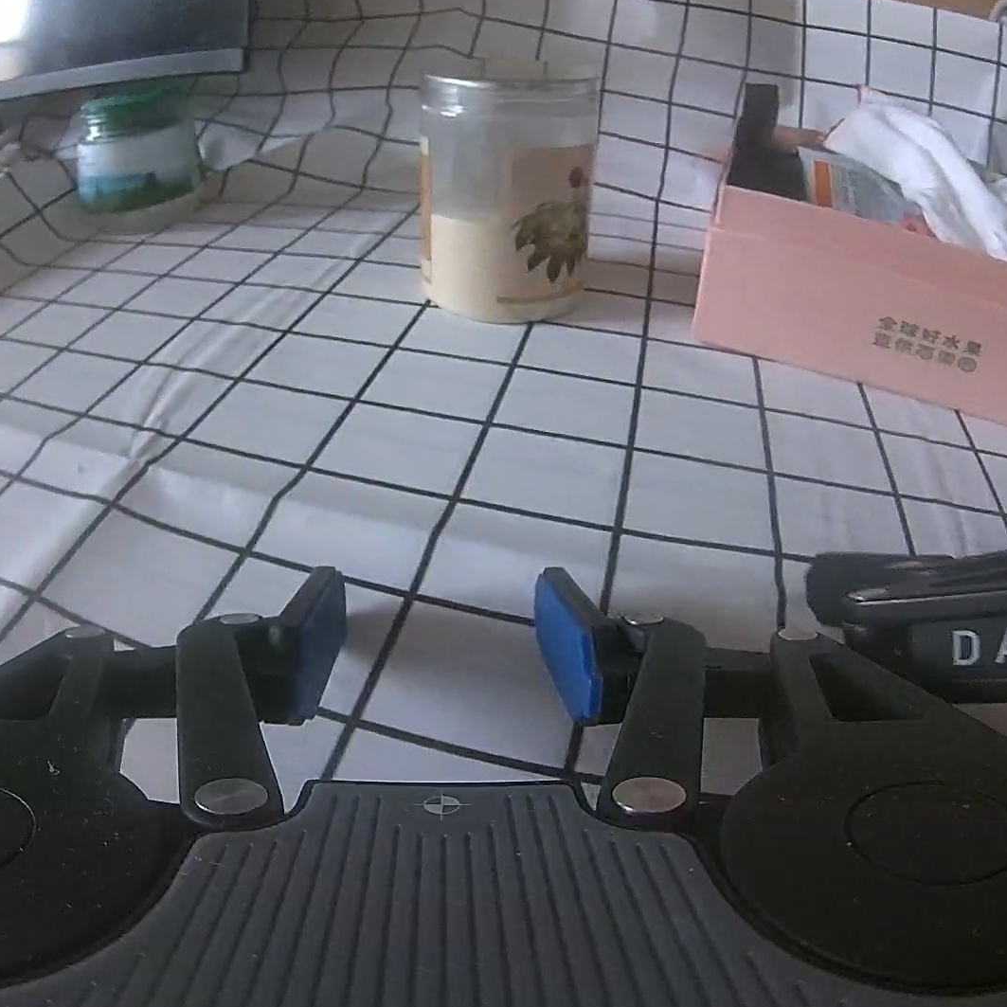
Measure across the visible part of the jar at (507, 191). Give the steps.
True span ≈ 6.8 cm
Endpoints: (421, 187), (590, 196)
Apparent span = √((590 - 421)² + (196 - 187)²) = 169 px
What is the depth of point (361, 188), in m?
0.45
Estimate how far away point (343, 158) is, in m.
0.45
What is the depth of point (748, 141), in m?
0.32
